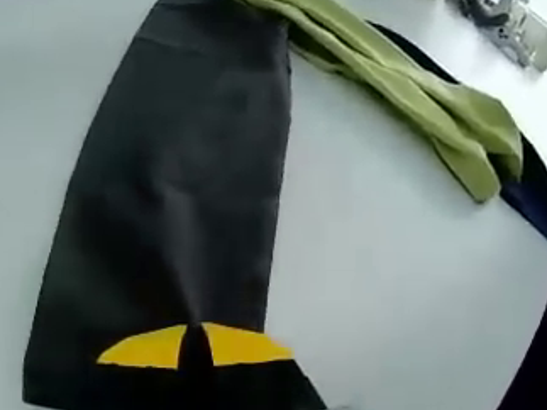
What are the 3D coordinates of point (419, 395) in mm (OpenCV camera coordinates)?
(69, 85, 135)

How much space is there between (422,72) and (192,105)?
0.711 feet

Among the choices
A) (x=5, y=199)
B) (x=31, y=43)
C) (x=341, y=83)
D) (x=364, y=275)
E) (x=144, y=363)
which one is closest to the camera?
(x=144, y=363)

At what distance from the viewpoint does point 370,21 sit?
0.394m

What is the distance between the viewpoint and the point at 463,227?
21.3cm

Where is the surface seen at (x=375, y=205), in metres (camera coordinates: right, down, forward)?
(0.058, 0.001, 0.198)

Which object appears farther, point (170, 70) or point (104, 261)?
point (170, 70)

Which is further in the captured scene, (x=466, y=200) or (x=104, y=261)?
(x=466, y=200)

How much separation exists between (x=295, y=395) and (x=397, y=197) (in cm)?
15.6

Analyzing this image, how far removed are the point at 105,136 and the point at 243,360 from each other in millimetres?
131

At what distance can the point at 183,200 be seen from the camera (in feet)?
0.508

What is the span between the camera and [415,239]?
0.629 ft

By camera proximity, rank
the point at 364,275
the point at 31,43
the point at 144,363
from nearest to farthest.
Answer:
the point at 144,363
the point at 364,275
the point at 31,43

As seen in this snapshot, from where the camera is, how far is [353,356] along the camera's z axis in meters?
0.139

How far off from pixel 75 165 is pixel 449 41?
0.619 metres

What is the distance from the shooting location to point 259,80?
0.234m

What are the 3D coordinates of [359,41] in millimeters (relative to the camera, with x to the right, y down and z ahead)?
(82, -141, 288)

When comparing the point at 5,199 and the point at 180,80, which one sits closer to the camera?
the point at 5,199

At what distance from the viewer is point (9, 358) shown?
0.299ft

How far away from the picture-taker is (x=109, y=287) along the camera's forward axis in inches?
4.70

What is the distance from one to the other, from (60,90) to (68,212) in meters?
0.094

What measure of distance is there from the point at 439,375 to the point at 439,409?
1.7 centimetres

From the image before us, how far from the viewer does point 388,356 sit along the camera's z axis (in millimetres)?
143
